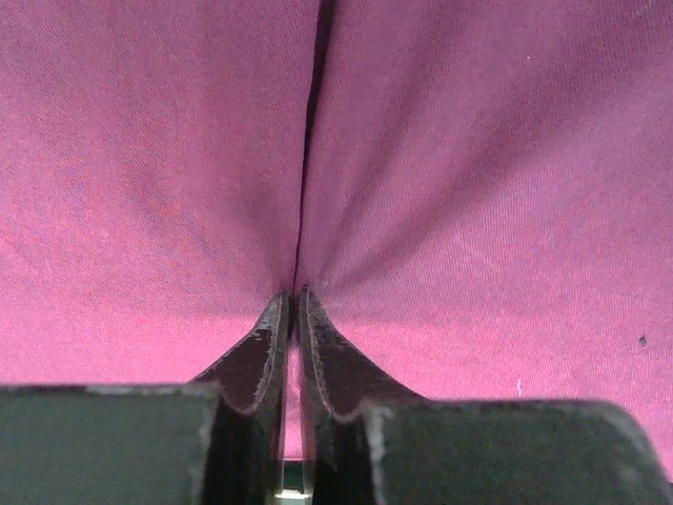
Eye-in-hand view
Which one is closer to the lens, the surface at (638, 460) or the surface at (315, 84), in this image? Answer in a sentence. Between the surface at (638, 460) and the surface at (315, 84), the one more in the foreground is the surface at (638, 460).
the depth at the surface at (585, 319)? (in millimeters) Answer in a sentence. From where the picture was taken, the surface at (585, 319) is about 153 millimetres away.
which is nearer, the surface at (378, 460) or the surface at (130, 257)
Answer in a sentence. Weighing the surface at (378, 460) against the surface at (130, 257) for camera distance, the nearer is the surface at (378, 460).
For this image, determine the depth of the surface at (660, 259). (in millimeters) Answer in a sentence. In camera coordinates, the surface at (660, 259) has a depth of 143 millimetres.
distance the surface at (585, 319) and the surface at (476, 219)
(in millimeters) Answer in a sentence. The surface at (585, 319) and the surface at (476, 219) sit about 54 millimetres from each other.
